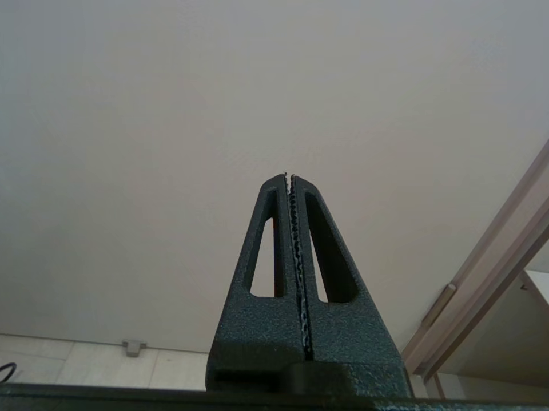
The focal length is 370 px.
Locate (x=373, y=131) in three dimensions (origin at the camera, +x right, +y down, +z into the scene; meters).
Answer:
(0.130, -0.099, 0.496)

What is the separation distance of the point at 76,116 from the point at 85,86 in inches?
1.89

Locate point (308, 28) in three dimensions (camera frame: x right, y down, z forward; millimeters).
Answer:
(38, -201, 419)

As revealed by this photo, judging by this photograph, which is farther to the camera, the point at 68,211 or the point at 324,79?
the point at 68,211

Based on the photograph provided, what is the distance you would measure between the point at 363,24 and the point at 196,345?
0.709 metres

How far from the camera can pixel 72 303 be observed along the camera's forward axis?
72.9cm

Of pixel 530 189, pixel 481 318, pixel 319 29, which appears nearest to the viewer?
pixel 319 29

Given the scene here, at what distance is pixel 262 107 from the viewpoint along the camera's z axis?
476mm

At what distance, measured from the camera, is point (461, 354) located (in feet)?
2.546

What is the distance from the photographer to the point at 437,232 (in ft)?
1.988

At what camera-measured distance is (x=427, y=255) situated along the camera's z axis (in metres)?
0.639

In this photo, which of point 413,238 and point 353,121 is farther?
point 413,238

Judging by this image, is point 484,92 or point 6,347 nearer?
point 484,92

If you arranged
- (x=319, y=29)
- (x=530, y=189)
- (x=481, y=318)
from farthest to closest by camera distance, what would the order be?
(x=481, y=318) → (x=530, y=189) → (x=319, y=29)

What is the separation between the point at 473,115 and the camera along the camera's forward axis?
0.483m

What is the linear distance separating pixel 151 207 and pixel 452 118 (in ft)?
1.473

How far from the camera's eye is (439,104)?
47.4cm

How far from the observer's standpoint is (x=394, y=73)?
1.476 feet

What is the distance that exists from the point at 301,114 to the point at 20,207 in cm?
47.7

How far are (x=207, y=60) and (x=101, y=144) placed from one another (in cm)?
19.9

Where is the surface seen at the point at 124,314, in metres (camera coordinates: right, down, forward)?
(-0.314, 0.228, 0.747)

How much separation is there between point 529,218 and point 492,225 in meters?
0.049

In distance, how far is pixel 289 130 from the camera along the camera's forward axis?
1.626 feet
